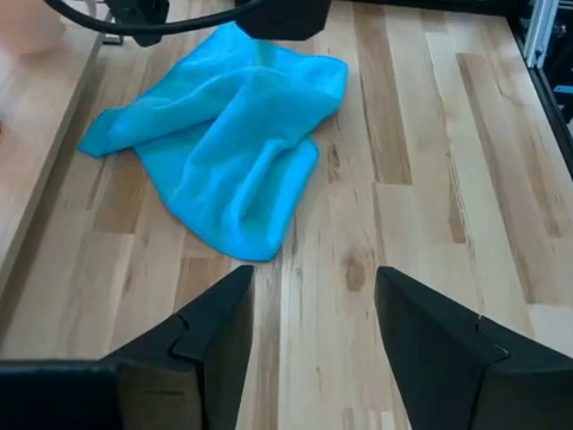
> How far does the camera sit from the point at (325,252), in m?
0.355 m
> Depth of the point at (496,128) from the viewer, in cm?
45.4 cm
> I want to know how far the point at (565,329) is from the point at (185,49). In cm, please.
49.8 cm
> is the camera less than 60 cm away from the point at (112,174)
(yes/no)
Yes
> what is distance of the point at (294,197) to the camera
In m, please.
0.370 m
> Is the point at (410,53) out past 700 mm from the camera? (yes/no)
No
